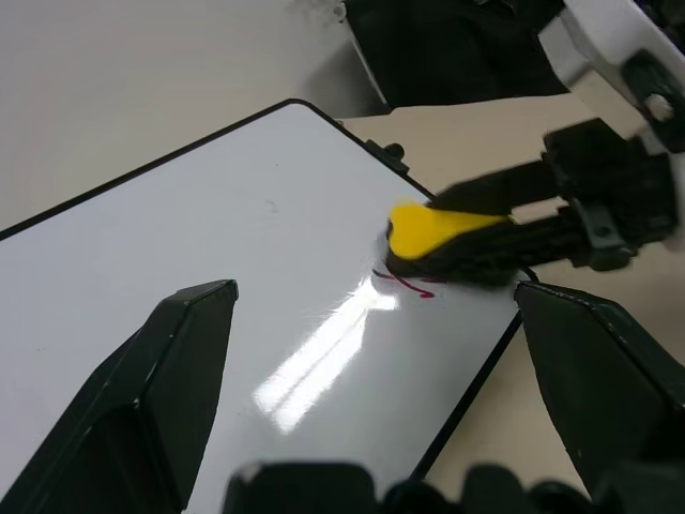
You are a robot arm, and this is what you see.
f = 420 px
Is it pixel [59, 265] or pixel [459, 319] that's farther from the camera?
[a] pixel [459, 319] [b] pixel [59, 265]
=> a
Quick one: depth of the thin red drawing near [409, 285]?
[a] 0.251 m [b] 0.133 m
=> a
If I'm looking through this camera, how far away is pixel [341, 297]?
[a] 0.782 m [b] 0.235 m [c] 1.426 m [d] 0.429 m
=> b
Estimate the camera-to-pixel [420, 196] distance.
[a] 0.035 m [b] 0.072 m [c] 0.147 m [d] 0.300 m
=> d
